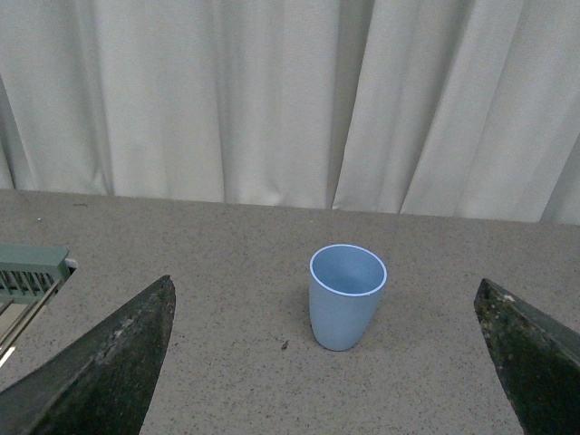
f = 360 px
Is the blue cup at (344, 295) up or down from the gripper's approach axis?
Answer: down
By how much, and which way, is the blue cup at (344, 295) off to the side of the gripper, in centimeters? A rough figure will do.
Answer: right 4 centimeters
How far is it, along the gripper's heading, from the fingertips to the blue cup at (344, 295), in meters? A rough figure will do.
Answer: 0.18 meters
